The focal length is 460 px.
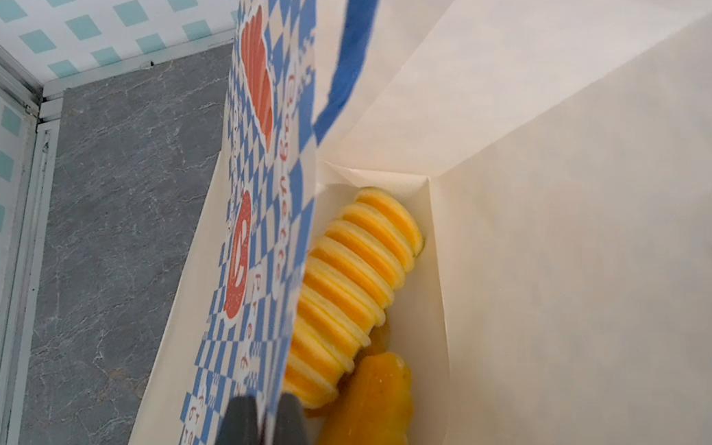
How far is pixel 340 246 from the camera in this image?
267 millimetres

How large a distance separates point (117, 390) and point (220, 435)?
0.345 m

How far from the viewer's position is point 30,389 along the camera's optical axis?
0.368 meters

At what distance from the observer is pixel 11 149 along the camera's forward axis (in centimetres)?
48.1

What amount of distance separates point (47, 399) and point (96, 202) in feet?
0.554

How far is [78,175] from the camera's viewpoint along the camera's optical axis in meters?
0.432

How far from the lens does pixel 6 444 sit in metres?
0.371

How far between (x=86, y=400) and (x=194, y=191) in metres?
0.188

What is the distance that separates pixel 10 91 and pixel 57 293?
0.846 feet

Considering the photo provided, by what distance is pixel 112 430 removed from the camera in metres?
0.356

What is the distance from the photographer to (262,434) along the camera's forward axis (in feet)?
0.282

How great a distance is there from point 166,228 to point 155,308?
68mm

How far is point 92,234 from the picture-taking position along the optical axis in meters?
0.410

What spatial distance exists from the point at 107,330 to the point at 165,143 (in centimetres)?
17.4

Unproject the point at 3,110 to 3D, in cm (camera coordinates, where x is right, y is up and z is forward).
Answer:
(-42.6, 12.4, 47.1)

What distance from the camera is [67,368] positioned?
372 millimetres

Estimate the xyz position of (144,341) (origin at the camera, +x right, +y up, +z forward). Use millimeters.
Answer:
(-181, -94, 376)

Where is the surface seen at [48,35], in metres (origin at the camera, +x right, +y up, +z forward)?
(-0.348, 0.197, 0.443)
